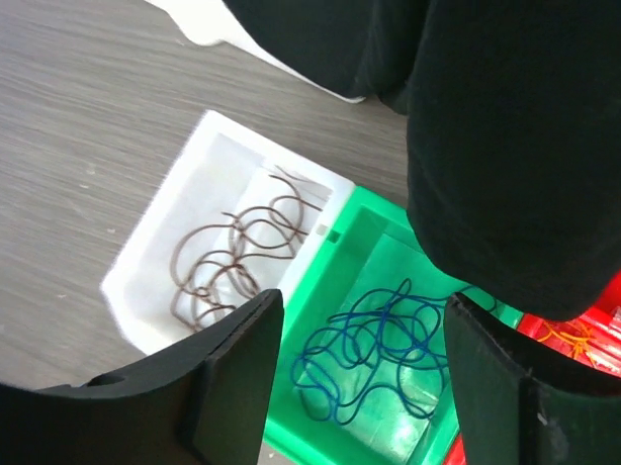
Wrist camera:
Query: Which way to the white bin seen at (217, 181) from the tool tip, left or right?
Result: For the white bin seen at (217, 181), it's left.
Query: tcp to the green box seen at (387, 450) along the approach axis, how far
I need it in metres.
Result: 0.006 metres from the fingertips.
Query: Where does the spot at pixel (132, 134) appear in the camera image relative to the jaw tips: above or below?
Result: In the camera image, the spot at pixel (132, 134) is above the jaw tips.
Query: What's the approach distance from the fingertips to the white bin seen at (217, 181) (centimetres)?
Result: Looks like 16.7 centimetres.
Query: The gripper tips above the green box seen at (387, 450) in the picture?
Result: Yes.
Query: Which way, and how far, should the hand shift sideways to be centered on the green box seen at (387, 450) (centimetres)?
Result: Approximately 1.7 centimetres right.
